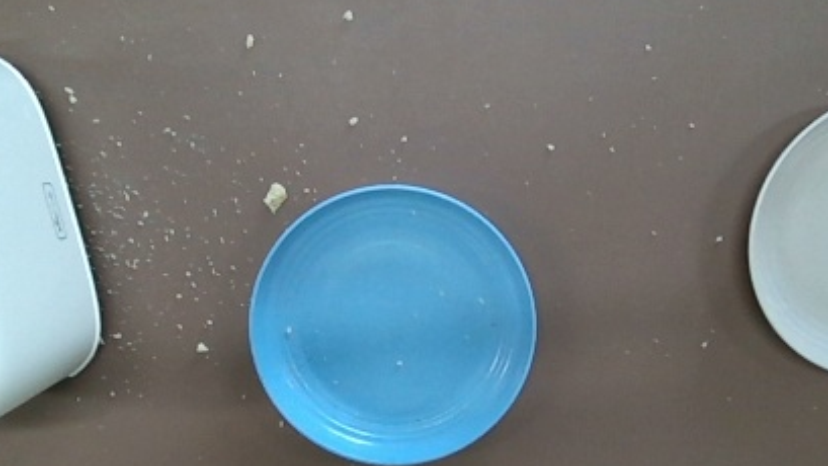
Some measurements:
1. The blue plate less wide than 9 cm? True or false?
False.
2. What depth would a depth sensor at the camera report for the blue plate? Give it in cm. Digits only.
55.6
